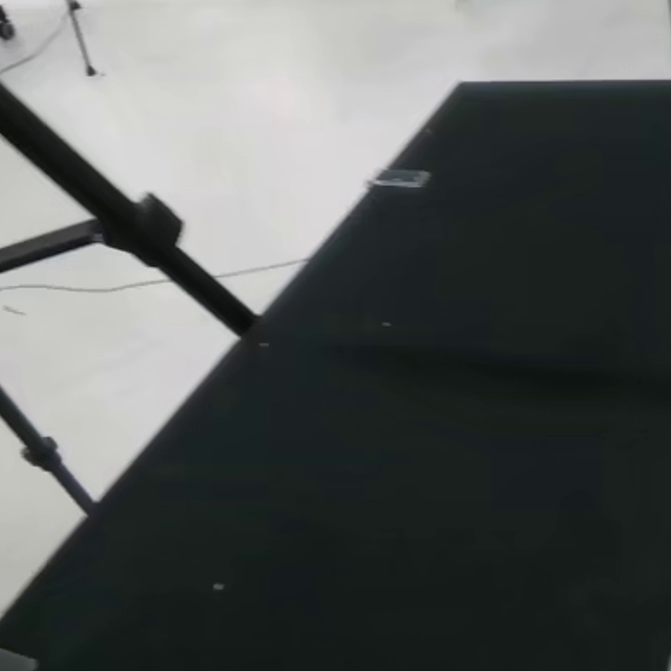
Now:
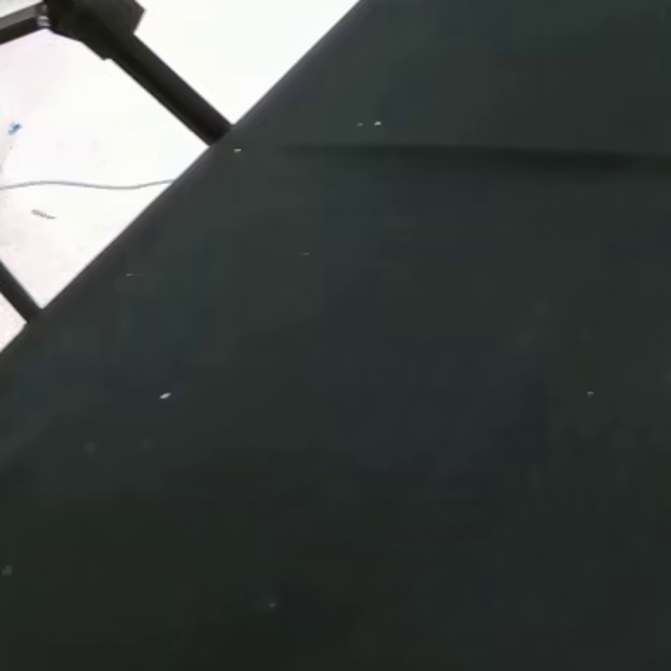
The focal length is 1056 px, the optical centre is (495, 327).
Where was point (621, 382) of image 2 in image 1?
[603, 585]
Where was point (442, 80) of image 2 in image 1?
[441, 284]
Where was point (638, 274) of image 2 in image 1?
[614, 485]
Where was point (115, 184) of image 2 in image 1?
[91, 287]
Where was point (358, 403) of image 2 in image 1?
[386, 598]
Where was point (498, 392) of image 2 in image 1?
[503, 592]
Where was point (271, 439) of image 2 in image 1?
[315, 630]
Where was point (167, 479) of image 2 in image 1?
[229, 665]
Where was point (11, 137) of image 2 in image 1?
out of view
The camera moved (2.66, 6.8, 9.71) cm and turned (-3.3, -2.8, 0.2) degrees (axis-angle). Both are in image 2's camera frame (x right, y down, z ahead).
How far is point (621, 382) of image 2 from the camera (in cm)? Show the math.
In image 1: (603, 585)
Lens distortion: small
With the camera's turn undone = (603, 585) rotated by (3.3, 2.8, -0.2) degrees = (655, 522)
Shift in y = 522 − 382 = 140 px
Pixels from centre = 522 − 327 = 195 px
Depth = (focal length × move down − pixels from centre × move ahead) ÷ shift = (1056 × 6.8 − 195 × 9.71) ÷ 140 = (7180.8 − 1893.45) ÷ 140 = 5287.35 ÷ 140 = 37.8 cm
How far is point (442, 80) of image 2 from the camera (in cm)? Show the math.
In image 1: (441, 284)
Lens distortion: small
With the camera's turn undone = (441, 284) rotated by (3.3, 2.8, -0.2) degrees = (492, 223)
Shift in y = 223 − 80 = 143 px
Pixels from centre = 223 − 327 = -104 px
Depth = (focal length × move down − pixels from centre × move ahead) ÷ shift = (1056 × 6.8 − (-104) × 9.71) ÷ 143 = (7180.8 − (-1009.84)) ÷ 143 = 8190.64 ÷ 143 = 57.3 cm
